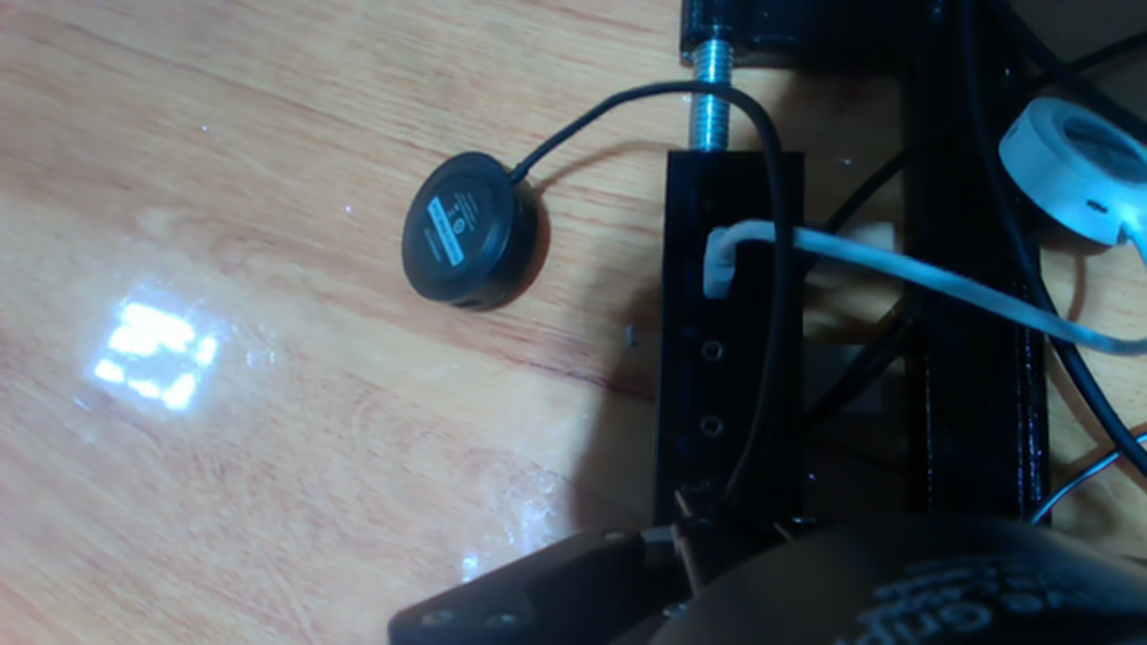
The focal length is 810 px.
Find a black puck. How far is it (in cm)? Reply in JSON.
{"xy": [472, 217], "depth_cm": 30.7}
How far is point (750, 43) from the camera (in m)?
0.319
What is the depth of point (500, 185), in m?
0.304
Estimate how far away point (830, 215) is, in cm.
32.5
